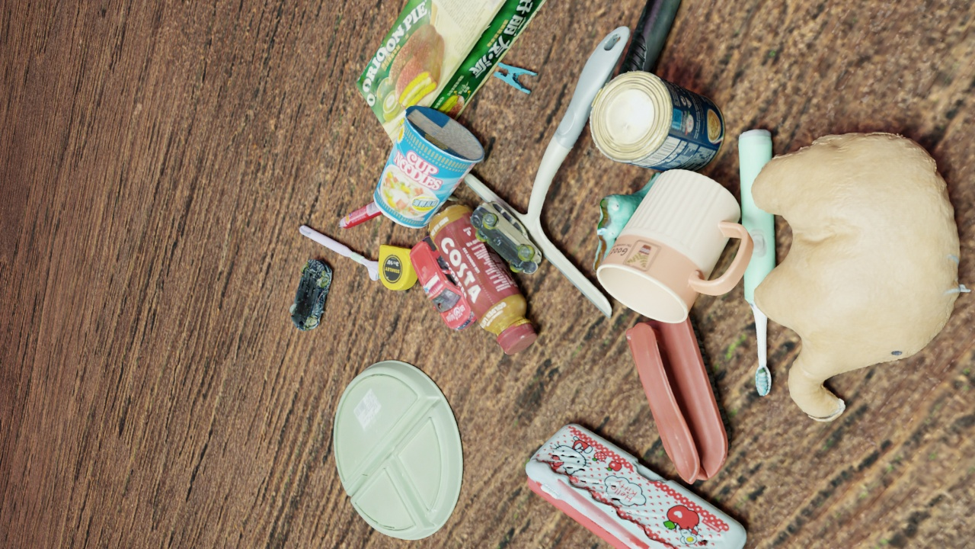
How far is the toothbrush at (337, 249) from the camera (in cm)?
95.9
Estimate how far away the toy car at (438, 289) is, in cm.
81.7
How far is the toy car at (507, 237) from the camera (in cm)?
74.1
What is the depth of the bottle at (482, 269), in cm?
76.8
